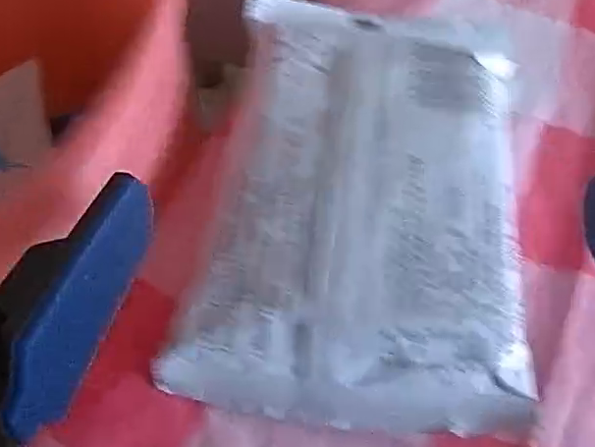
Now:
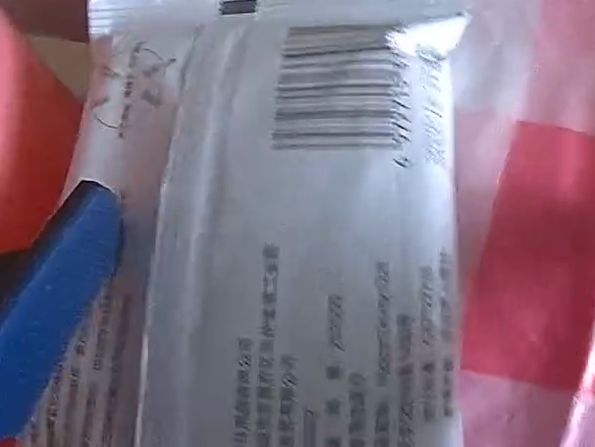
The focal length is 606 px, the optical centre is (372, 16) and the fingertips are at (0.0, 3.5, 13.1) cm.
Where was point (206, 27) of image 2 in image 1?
[349, 31]
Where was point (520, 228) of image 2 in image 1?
[545, 179]
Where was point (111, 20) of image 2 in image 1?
[271, 12]
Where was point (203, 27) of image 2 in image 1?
[347, 30]
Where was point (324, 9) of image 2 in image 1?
[433, 36]
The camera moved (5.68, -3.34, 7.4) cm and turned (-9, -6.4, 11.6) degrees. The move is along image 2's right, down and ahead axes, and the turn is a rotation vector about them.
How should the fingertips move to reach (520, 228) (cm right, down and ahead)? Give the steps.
Same point in image 1: (545, 179)
Lens distortion: significant, but it mostly cancels in the depth
Corrected for the turn = (545, 179) rotated by (9, 6.4, -11.6) degrees = (636, 40)
Parallax in y = 40 − 228 = -188 px
Pixels from centre = 40 − 16 = 24 px
Depth = (focal length × move down − pixels from centre × move ahead) / parallax = (606 × (-3.34) − 24 × 7.4) / (-188) = (-2024.04 − 177.6) / (-188) = -2201.64 / (-188) = 11.7 cm
Right of the camera ≈ 3.1 cm
Down from the camera ≈ 4.4 cm
From the fingertips = (right, down, depth) − fingertips = (3.1, 4.4, 11.7) − (0.0, 3.5, 13.1) = (3.1, 0.9, -1.4) cm
Between the fingers? maybe
